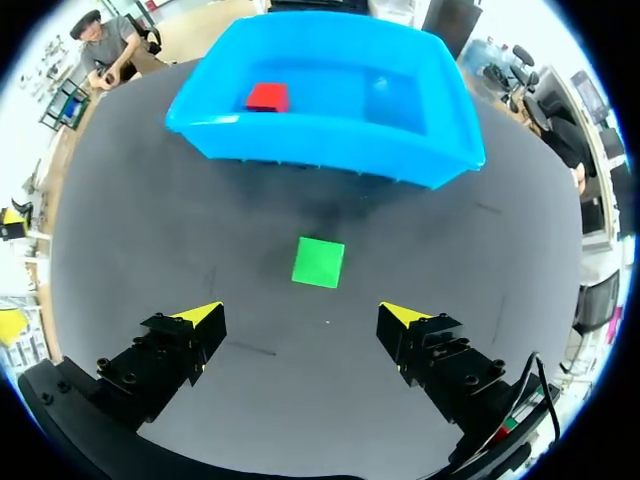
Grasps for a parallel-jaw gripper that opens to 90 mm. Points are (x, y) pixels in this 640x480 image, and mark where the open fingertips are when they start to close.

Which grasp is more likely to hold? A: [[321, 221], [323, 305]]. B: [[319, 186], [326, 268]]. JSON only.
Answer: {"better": "A", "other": "finger_hits_object"}

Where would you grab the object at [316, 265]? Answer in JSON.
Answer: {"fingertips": [[284, 256], [352, 269]]}

